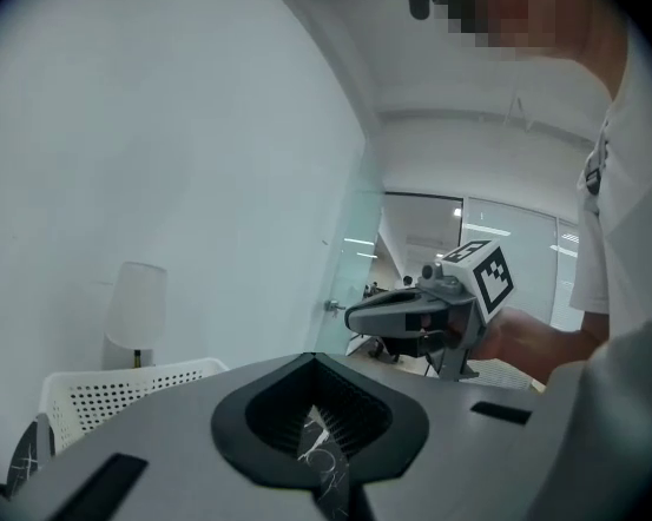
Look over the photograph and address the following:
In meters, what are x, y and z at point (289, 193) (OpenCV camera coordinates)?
(-0.180, -0.337, 0.849)

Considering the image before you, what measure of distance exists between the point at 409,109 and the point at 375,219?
1461mm

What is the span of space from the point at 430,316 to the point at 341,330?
1443 millimetres

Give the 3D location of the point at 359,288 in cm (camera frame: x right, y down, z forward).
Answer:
(33.1, 27.6, 175.4)

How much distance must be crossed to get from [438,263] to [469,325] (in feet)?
0.283

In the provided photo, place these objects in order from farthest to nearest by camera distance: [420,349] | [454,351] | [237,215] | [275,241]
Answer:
[275,241] > [237,215] > [420,349] > [454,351]

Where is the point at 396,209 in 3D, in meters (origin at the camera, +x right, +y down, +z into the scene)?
(0.920, -0.663, 2.199)

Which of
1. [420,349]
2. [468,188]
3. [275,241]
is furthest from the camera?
[468,188]

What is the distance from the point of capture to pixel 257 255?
2.463 ft

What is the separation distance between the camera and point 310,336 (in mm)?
1261

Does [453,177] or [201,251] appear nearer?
[201,251]

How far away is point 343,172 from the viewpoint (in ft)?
4.169

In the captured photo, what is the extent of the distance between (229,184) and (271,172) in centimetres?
22.3

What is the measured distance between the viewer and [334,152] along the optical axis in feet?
3.653

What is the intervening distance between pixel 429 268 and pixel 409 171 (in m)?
2.125

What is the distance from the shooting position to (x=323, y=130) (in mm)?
971

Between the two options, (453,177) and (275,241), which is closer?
(275,241)

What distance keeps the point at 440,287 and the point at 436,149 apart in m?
2.377

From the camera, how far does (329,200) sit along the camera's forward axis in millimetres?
1173

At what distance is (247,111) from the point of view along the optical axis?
537mm

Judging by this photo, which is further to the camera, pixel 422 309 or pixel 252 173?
pixel 252 173

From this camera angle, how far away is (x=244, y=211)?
65.1 cm

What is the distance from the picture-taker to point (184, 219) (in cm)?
45.8
